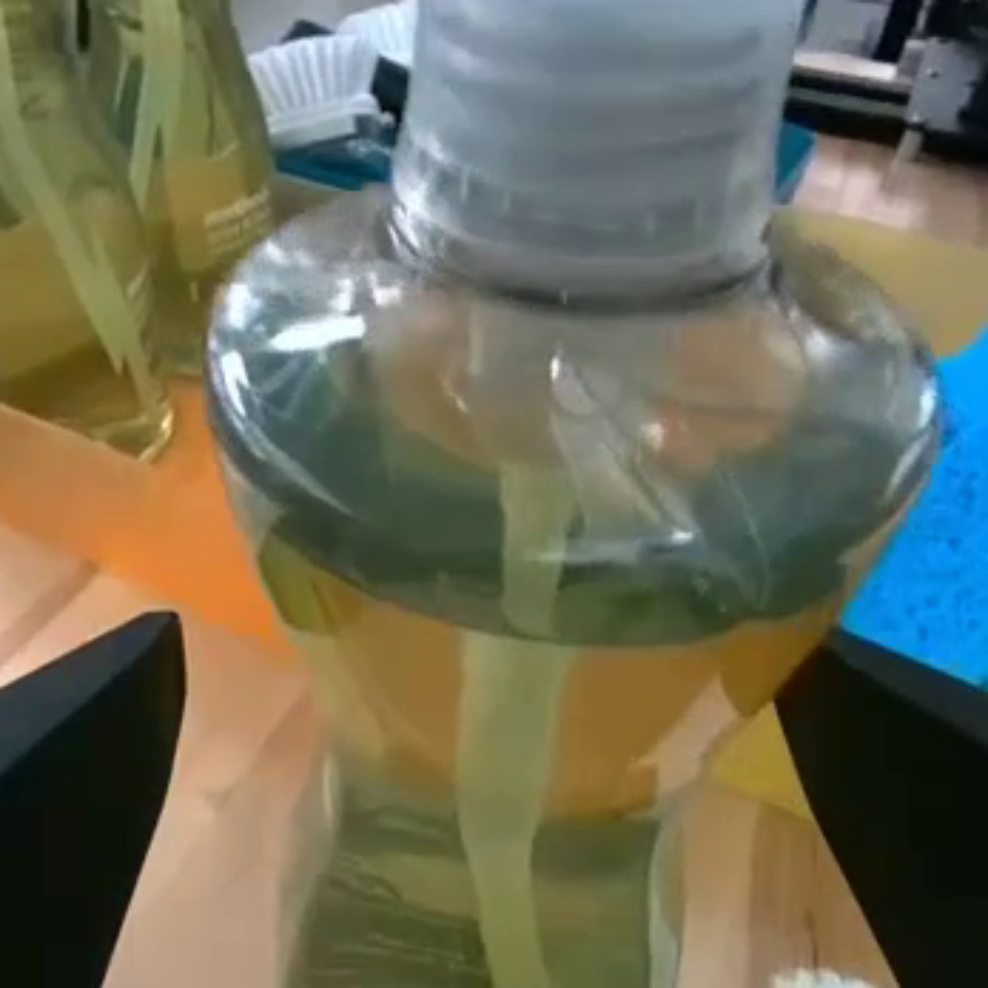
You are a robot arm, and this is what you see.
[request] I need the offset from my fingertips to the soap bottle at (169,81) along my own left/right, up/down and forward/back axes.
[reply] 99 millimetres to the left, 86 millimetres up and 265 millimetres forward in the gripper frame.
